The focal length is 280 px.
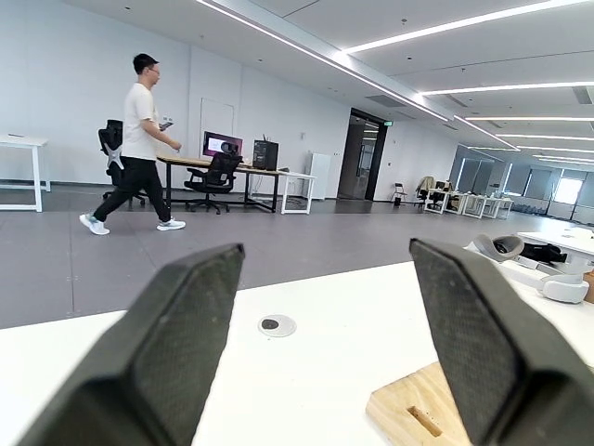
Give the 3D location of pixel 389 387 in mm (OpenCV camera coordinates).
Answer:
(86, 173, 324)

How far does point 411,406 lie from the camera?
0.988ft

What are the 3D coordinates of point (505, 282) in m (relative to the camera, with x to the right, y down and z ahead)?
(0.043, 0.010, 0.064)

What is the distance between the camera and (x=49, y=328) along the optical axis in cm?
36.4

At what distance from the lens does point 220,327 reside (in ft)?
0.27

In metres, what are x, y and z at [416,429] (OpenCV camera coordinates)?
(0.099, 0.187, 0.275)

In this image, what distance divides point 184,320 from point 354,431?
0.31m

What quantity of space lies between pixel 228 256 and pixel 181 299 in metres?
0.03

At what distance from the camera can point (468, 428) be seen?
0.219ft

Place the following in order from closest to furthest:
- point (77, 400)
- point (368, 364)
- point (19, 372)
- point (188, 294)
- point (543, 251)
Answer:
point (77, 400) < point (188, 294) < point (19, 372) < point (368, 364) < point (543, 251)

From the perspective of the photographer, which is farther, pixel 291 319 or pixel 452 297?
pixel 291 319

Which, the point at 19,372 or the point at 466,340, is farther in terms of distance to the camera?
the point at 19,372

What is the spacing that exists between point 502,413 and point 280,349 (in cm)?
38.9

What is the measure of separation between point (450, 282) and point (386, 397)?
29.6 cm

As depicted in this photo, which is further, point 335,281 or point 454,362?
point 335,281

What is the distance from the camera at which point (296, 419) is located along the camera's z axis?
0.30 m

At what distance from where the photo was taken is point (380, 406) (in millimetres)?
304

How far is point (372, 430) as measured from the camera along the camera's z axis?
30.1cm

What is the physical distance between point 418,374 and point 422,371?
12 millimetres

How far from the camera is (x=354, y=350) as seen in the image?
0.44 m

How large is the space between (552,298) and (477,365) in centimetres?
96.1

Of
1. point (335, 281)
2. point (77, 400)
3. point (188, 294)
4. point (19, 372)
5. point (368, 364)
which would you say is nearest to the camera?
point (77, 400)

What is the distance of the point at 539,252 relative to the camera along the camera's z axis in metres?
1.05
